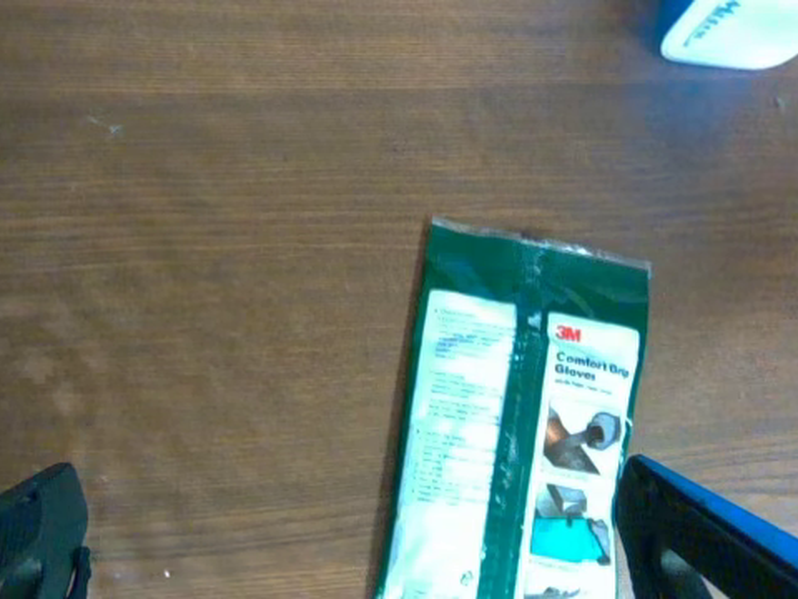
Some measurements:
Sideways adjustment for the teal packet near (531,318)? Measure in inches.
Something like 4.1 in right.
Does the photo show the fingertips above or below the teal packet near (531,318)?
The fingertips appear below the teal packet near (531,318) in the photo.
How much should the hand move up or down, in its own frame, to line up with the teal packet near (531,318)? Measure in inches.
It's 3.0 in down in the gripper's frame.
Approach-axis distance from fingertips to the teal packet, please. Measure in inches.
That'd be 8.2 in.
